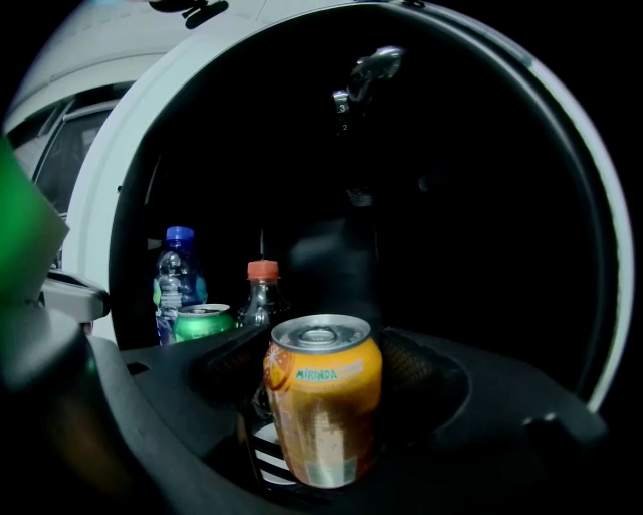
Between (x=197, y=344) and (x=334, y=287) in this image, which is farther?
(x=334, y=287)

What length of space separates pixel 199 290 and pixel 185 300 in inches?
0.97

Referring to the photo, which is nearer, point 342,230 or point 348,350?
point 348,350

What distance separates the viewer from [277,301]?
132 millimetres

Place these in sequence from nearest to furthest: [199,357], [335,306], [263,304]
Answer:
[199,357] → [263,304] → [335,306]

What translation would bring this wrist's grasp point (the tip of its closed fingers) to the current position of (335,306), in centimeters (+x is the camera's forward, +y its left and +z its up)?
(22.1, -3.8, -6.0)

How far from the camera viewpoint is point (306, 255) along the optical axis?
353mm

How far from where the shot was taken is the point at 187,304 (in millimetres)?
148

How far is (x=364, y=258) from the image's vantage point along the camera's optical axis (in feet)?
1.044

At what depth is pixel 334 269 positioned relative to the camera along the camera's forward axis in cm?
33.5

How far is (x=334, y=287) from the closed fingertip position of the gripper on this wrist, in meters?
0.230

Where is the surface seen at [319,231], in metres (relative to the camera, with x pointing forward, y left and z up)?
(0.347, 0.002, 0.055)

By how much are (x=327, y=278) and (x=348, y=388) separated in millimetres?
285

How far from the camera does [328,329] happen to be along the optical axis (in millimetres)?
77

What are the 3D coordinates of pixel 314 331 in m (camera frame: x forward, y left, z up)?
(0.074, 0.003, -0.039)

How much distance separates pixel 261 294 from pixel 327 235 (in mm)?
237

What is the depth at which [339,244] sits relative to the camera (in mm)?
334

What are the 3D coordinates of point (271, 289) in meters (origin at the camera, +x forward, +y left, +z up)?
(0.132, 0.045, -0.030)

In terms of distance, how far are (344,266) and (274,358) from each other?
280 mm

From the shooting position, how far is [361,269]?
0.320 metres

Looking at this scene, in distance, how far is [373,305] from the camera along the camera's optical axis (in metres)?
0.307

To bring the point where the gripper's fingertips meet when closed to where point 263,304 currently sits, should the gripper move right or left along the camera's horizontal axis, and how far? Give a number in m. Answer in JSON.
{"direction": "left", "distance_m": 0.044}

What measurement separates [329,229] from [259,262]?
23.3 cm

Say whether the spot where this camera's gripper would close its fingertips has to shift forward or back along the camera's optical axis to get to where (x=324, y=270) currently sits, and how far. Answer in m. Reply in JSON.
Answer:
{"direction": "forward", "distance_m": 0.235}

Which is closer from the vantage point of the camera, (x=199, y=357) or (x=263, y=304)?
(x=199, y=357)

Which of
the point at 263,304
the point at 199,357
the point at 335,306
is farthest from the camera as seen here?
the point at 335,306

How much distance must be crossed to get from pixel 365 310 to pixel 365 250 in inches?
5.04
